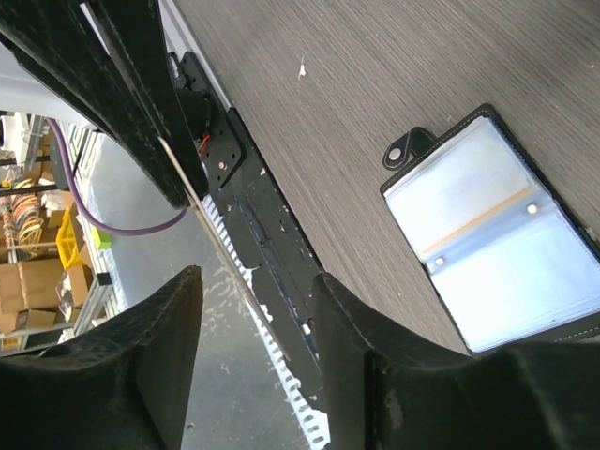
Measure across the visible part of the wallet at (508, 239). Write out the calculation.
Real span: about 10.0 cm
Opposite edges: (432, 283), (566, 207)
Apparent span = sqrt((566 - 432)^2 + (283 - 207)^2) = 154 px
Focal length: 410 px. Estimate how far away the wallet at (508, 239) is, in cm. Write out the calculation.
Distance = focal length * real span / apparent span = 410 * 10.0 / 154 = 26.6 cm
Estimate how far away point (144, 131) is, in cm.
11.1
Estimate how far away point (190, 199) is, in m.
0.130
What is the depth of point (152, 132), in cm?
11.3
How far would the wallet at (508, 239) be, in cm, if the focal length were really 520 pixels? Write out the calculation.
Distance = focal length * real span / apparent span = 520 * 10.0 / 154 = 33.8 cm
